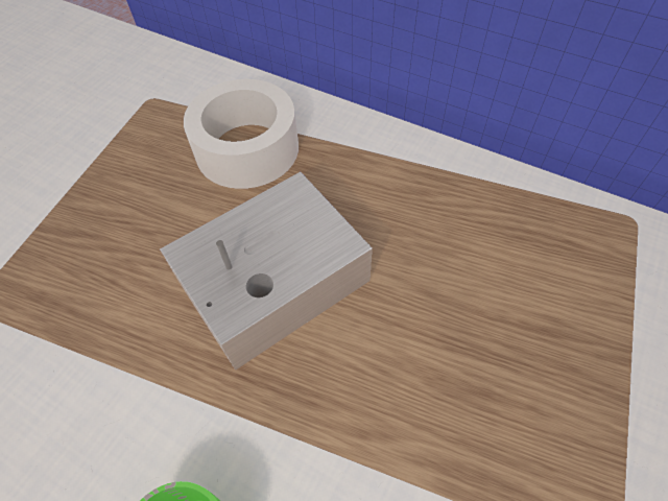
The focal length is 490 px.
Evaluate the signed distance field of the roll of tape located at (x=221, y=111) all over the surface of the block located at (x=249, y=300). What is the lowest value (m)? 0.049 m
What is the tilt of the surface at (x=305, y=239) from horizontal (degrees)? 0°
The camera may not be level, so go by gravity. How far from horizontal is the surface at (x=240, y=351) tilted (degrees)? 90°
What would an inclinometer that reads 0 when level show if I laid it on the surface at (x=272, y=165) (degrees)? 90°
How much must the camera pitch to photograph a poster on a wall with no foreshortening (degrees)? 57°
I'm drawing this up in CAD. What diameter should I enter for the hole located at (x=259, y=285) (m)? 0.021 m
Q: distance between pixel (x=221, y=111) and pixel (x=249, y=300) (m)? 0.247 m
